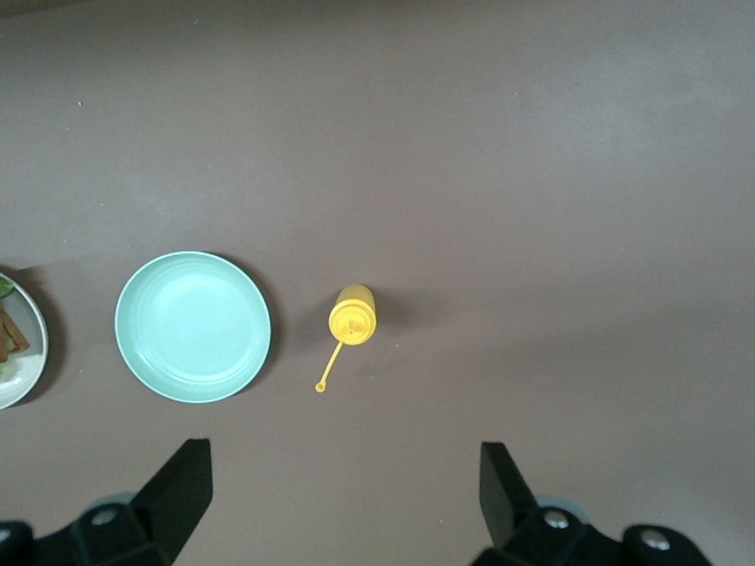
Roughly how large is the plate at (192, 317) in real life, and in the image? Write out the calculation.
Actual size: about 19.9 cm
Edge pixels: (115, 327), (270, 327)
Size in the image = 270 - 115 = 155 px
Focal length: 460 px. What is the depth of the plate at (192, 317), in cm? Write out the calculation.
Distance from the camera = focal length * actual size / size in the image = 460 * 19.9 / 155 = 59.1 cm
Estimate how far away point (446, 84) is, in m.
0.566
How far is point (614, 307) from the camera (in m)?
0.606
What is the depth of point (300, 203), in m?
0.585
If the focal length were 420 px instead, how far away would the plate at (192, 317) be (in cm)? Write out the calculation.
Distance from the camera = focal length * actual size / size in the image = 420 * 19.9 / 155 = 53.9 cm
